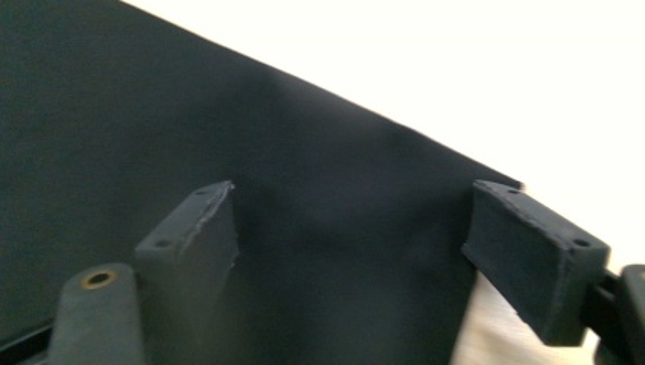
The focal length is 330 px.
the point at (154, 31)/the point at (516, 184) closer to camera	the point at (516, 184)
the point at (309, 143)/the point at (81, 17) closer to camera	the point at (309, 143)
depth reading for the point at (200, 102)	14.6cm
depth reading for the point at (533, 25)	15.3cm
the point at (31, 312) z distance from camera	13.7cm
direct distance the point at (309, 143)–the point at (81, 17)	13.7cm
